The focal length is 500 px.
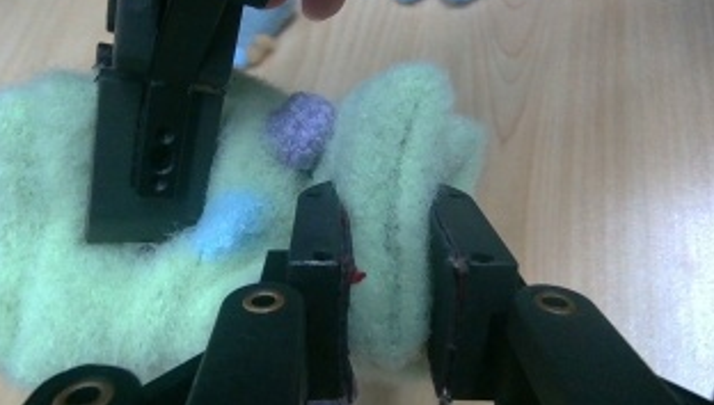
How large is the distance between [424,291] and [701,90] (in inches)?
7.08

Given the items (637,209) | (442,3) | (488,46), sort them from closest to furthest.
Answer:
(637,209) → (488,46) → (442,3)

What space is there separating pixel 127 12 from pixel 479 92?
17.1cm

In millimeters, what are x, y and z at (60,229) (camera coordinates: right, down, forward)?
(-60, 6, 97)

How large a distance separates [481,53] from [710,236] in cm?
12.2

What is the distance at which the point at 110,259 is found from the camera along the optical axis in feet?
0.322

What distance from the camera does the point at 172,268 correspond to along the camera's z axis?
0.321 ft

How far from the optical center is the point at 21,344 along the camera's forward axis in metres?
0.092

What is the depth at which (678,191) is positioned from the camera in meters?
0.186

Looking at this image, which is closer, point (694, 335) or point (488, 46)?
point (694, 335)

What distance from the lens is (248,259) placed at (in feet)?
0.319

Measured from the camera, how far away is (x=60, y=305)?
0.305 ft

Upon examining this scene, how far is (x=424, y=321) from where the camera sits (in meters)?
0.082

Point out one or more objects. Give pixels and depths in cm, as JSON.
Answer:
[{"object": "fluffy pale green sock", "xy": [56, 266], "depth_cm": 9.5}]

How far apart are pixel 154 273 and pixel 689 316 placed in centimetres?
16.8

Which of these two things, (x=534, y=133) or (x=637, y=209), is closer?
(x=637, y=209)

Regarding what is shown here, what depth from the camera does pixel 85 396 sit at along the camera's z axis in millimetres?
55

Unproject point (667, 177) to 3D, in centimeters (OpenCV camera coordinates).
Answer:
(11.5, -0.9, 19.0)
